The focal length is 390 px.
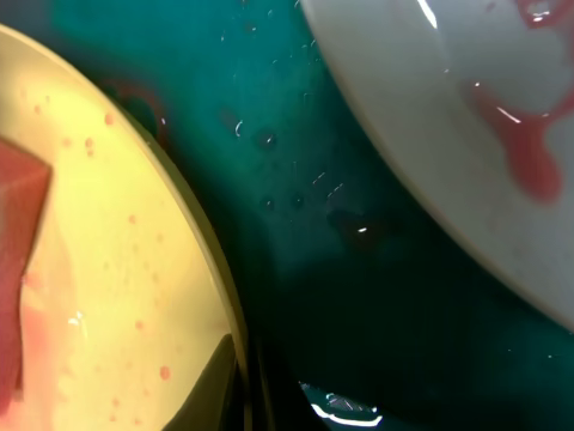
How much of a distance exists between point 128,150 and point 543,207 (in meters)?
0.092

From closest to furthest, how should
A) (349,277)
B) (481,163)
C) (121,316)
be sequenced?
(481,163), (349,277), (121,316)

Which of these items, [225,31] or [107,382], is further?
[107,382]

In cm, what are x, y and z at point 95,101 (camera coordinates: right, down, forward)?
(-5.2, -3.1, 10.0)

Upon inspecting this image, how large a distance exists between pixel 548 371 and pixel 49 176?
5.28 inches

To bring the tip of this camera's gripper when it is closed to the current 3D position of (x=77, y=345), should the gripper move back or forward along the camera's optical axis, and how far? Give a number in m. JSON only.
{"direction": "forward", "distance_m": 0.023}

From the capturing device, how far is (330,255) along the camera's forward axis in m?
0.090

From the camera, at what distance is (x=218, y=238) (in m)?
0.098

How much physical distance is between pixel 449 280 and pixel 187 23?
8.4 centimetres

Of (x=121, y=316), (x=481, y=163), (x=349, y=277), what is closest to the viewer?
(x=481, y=163)

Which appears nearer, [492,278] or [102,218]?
[492,278]

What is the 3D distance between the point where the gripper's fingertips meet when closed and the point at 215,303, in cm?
1.5

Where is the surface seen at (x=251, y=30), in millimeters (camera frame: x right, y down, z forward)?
(-8, -42, 87)

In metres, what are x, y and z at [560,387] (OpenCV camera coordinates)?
(0.053, 0.034, 0.081)

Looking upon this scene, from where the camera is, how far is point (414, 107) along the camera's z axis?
0.218 ft

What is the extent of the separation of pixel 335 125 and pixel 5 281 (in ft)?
0.376

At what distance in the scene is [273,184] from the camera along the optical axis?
0.092 m

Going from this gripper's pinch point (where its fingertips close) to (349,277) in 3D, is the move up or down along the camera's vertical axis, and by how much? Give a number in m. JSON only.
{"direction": "up", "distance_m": 0.021}

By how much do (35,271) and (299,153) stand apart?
0.314 feet

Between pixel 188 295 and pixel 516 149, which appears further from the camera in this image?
pixel 188 295

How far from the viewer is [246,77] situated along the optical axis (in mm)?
90

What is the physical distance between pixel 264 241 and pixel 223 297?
0.055 feet

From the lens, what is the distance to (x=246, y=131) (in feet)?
0.300

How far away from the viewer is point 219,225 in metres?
0.098

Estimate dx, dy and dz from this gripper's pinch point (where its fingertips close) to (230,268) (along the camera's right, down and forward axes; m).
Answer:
(-0.004, -0.021, 0.004)

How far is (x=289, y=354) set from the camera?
0.097m

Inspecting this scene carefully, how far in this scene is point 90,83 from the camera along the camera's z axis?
9.8 centimetres
